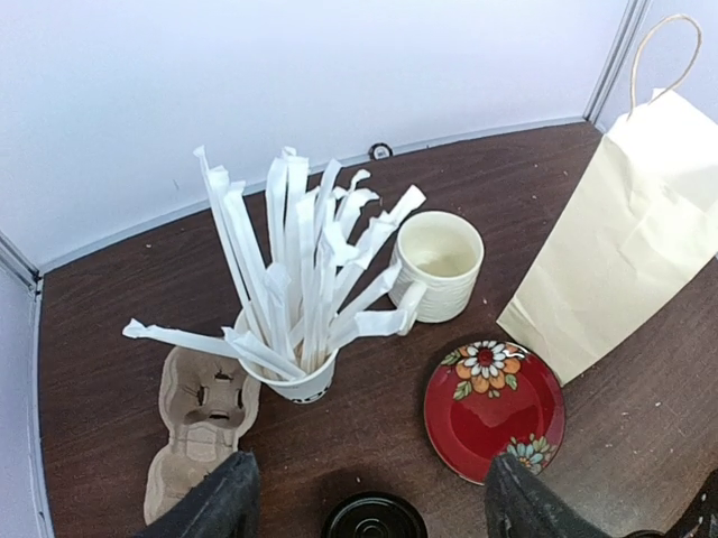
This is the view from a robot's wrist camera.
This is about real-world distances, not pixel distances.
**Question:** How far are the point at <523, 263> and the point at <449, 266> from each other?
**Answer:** About 12.0 centimetres

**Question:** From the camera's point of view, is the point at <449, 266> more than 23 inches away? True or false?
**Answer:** False

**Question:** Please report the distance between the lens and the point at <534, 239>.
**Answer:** About 50.3 centimetres

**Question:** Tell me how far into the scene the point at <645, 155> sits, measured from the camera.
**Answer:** About 22.7 centimetres

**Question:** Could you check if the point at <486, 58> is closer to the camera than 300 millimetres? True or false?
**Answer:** False

